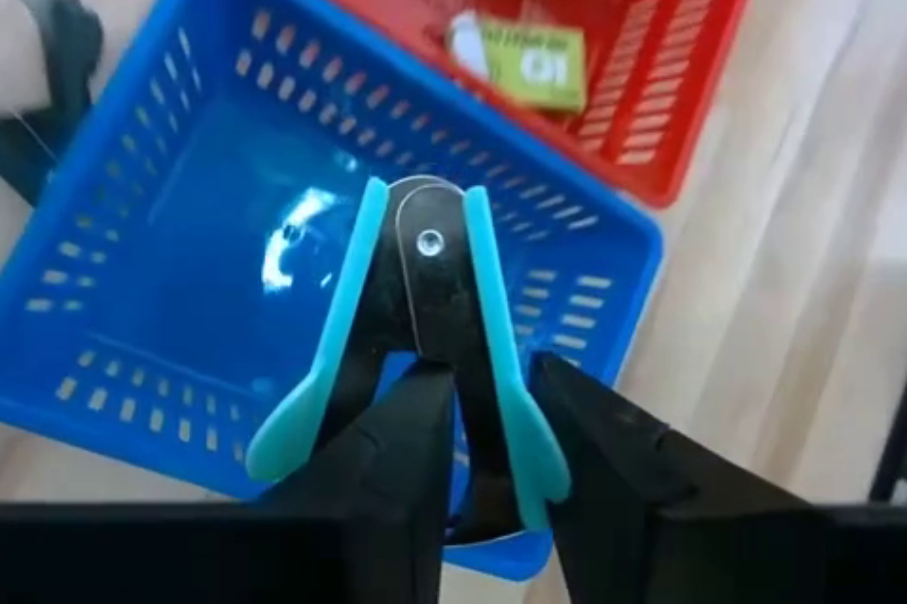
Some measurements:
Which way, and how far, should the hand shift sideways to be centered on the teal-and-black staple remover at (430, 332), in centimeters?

1.1 cm left

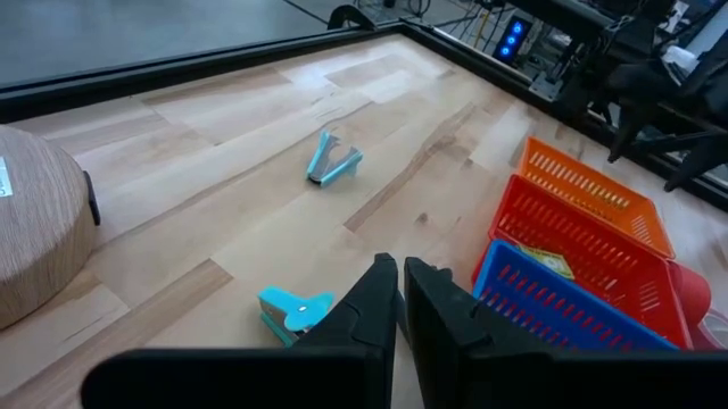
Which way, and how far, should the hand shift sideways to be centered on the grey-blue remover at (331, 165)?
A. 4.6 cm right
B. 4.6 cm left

B

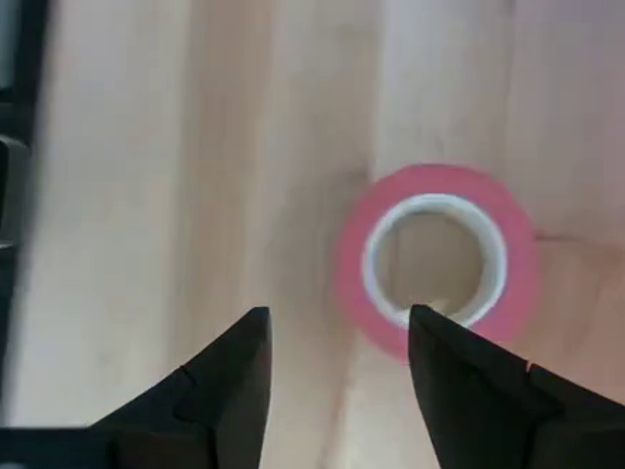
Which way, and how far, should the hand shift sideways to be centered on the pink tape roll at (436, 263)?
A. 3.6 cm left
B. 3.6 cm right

B

